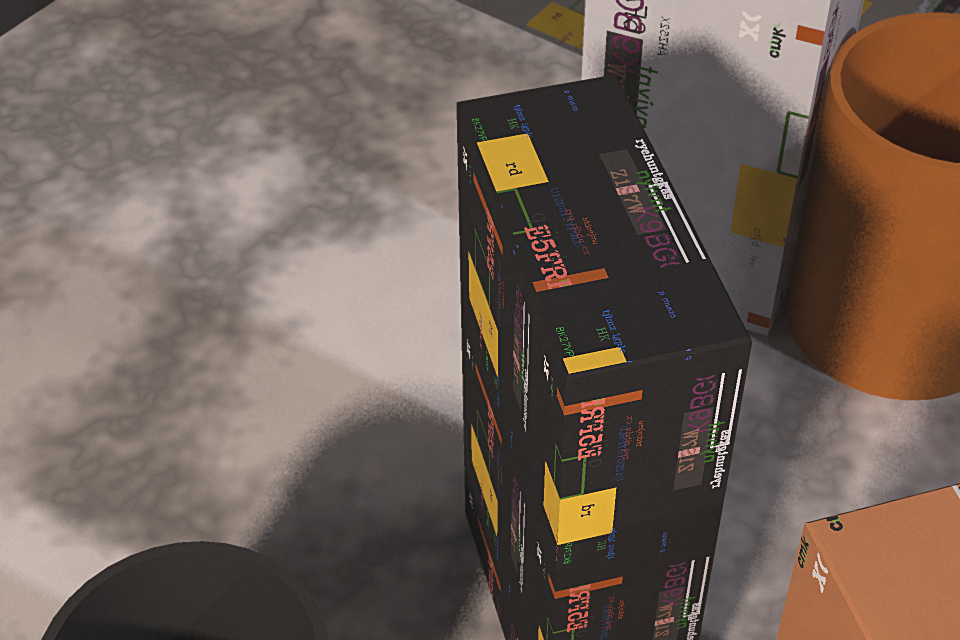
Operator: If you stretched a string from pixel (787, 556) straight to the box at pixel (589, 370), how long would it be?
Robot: 19.3 cm.
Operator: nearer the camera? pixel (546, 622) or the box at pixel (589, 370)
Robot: The box at pixel (589, 370).
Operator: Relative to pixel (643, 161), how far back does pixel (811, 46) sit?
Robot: 9.7 cm.
